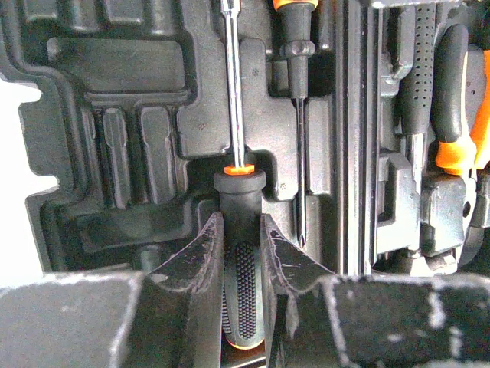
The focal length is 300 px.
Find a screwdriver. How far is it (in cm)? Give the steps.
Pixel: (240, 184)
Edge pixels: (214, 174), (265, 174)
Span in the image = 265 − 214 = 51 px
Real span ≈ 2.4 cm
Distance = focal length × real span / span in the image = 300 × 2.4 / 51 = 14.1 cm
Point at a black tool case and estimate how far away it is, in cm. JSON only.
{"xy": [128, 123], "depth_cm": 12.6}
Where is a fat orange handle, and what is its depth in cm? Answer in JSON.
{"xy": [478, 137], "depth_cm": 20.2}
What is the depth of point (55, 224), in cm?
11.7
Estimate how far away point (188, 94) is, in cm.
13.3
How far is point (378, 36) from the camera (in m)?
0.152
